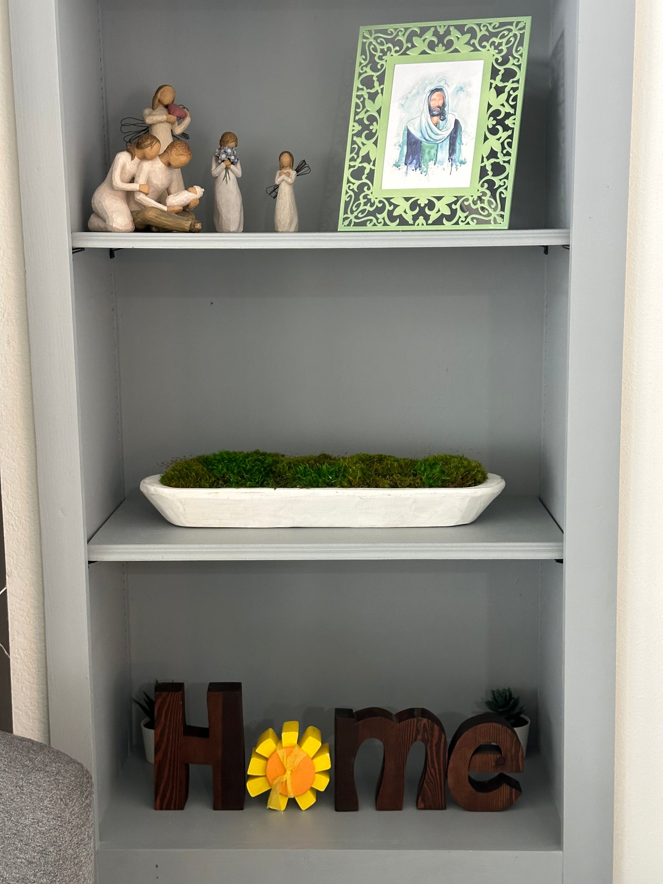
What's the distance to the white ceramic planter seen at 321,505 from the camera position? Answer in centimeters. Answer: 176.5 cm
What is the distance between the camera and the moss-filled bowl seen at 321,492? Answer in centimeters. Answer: 175.8 cm
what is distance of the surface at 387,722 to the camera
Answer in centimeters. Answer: 181.0 cm
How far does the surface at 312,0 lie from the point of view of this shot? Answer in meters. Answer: 1.848 m
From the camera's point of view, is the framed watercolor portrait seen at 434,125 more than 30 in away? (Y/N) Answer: Y
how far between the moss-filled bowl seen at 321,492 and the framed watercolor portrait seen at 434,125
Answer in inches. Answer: 20.5 in
